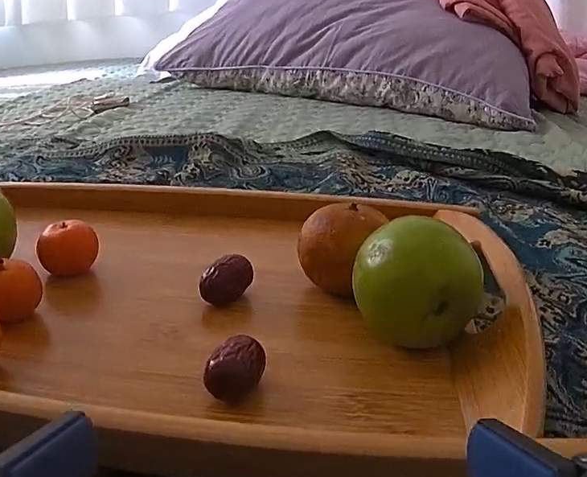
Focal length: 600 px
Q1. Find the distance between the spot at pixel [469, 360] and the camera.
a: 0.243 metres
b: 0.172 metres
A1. a

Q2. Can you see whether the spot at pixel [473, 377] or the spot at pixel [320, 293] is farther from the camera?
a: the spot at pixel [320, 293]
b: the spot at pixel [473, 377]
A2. a

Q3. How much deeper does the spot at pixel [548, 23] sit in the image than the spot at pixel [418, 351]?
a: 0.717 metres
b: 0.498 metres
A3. a

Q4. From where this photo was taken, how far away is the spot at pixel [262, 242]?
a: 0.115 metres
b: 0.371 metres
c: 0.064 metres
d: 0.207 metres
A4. b

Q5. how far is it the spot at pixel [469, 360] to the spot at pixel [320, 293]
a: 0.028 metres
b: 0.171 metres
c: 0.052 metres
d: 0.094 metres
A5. d

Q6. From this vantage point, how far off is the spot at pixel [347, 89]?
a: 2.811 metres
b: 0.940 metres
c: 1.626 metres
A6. b

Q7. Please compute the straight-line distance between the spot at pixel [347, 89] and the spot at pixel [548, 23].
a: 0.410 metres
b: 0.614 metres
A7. a

